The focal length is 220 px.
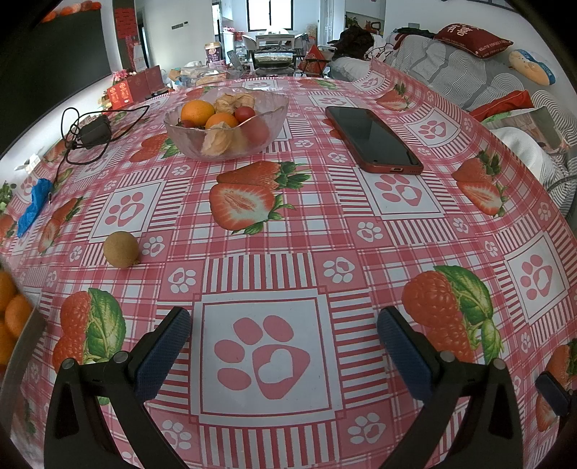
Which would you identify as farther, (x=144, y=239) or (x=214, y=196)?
(x=214, y=196)

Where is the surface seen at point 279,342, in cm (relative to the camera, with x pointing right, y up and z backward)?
(-0.2, -4.9, -10.5)

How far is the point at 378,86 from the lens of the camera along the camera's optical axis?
35.2 cm

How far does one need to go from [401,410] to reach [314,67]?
249.0 cm

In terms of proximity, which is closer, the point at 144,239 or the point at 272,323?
the point at 272,323

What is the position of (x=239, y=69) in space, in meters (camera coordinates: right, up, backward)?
(-0.184, 0.760, -0.718)

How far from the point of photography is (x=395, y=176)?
0.187 m

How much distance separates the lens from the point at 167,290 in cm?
12.1

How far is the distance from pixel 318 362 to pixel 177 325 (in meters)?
0.070

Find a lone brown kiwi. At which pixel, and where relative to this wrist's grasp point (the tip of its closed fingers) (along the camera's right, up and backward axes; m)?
[121, 249], offset (-0.103, 0.033, 0.015)

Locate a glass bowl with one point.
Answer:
[265, 108]

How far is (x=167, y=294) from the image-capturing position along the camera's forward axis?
119mm

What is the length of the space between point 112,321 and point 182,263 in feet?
0.214

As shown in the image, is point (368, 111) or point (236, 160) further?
point (368, 111)

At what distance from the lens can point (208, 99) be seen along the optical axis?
202 mm

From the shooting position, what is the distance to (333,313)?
114 millimetres

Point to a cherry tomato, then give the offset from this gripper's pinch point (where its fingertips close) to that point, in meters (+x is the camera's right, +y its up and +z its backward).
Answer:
[244, 114], offset (-0.038, 0.167, -0.061)

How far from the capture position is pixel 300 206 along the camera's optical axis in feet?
0.527

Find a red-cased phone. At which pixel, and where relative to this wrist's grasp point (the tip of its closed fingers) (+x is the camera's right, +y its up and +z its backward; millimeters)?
(373,139), offset (102, 154, -82)

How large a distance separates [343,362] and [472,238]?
0.514ft

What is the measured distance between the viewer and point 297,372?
96mm

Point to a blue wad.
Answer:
(36,204)
